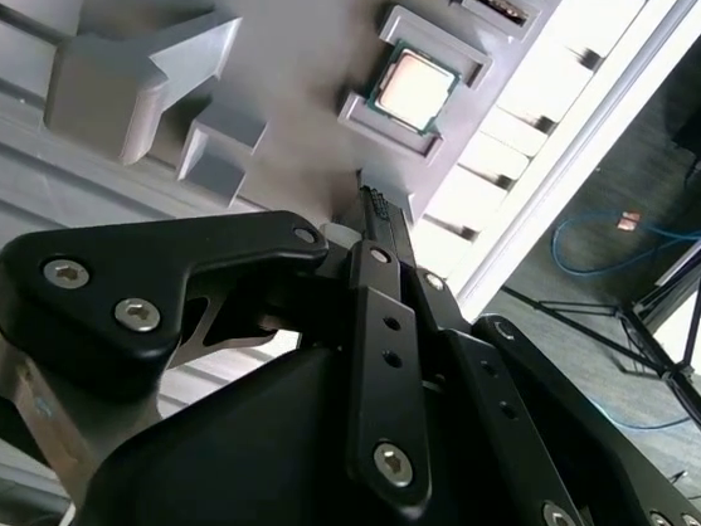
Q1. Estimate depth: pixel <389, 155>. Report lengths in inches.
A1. 11.4

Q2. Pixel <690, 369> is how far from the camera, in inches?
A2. 40.9

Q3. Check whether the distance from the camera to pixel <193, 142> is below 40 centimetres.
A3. yes

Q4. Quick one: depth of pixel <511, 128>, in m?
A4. 0.288

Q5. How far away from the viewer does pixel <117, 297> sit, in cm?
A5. 7.5

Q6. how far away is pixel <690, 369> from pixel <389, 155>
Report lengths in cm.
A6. 104.7

